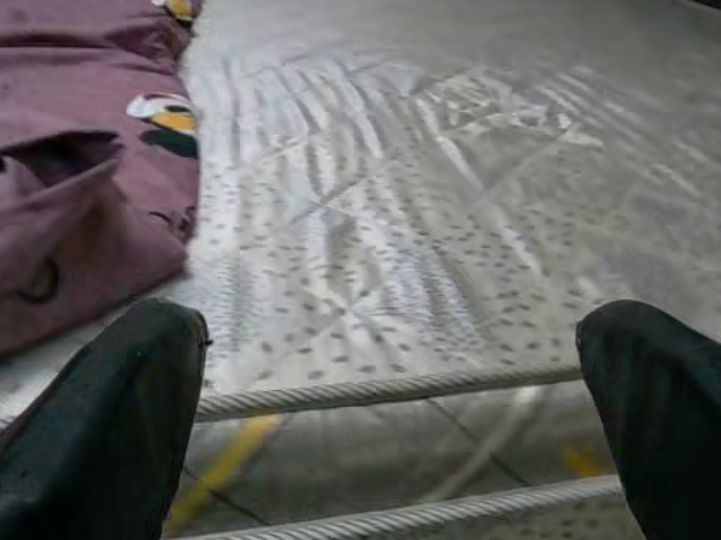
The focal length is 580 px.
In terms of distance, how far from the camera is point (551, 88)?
0.788 metres

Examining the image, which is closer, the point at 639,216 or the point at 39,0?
the point at 639,216

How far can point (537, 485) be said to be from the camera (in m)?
0.323

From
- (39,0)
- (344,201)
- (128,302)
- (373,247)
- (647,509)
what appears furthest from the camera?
(39,0)

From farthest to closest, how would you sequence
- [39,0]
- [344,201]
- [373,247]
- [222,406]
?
[39,0] > [344,201] > [373,247] > [222,406]

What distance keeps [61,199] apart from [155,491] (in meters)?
0.255

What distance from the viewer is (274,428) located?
11.35 inches

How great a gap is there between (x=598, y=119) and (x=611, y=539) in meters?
0.497

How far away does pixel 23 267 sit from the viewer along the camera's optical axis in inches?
11.01

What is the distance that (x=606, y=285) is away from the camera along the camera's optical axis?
0.404 metres

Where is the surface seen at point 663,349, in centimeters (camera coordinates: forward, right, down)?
(8.0, 4.2, 1.1)

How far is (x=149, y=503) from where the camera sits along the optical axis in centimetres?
7.3

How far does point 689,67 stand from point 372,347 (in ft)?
2.931

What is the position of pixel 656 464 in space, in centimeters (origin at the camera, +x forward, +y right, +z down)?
(8.0, 4.1, 2.7)

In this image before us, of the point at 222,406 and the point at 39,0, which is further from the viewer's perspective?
the point at 39,0

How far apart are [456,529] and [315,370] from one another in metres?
0.121

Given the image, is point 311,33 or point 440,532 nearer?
point 440,532

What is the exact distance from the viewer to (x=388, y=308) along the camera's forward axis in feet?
1.199

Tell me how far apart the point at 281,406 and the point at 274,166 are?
0.287 meters

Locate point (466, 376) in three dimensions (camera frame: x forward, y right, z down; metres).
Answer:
(0.318, 0.058, 0.059)

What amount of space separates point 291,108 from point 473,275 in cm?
34.6

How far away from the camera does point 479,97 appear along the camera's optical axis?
0.730 m

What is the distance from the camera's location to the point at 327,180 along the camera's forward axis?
50.9 cm
